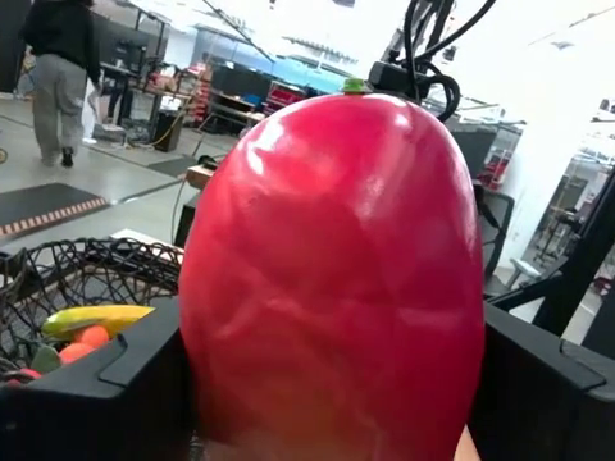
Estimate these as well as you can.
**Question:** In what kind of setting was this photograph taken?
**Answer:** An indoor workshop or laboratory

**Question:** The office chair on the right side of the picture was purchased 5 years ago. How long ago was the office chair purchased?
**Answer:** The office chair was purchased 5 years ago.

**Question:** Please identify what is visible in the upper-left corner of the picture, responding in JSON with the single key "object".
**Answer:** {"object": "person"}

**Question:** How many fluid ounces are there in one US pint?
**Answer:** 16 US fluid ounces

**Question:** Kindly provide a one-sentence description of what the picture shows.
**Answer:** A large, glossy red object is held close to the camera between dark gripper fingers, with a black wire basket of colourful items to the left and a cluttered workspace where a person is walking in the background.

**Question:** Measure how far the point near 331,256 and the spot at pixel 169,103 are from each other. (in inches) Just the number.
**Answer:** 236.4

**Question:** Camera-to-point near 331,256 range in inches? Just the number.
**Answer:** 2.7

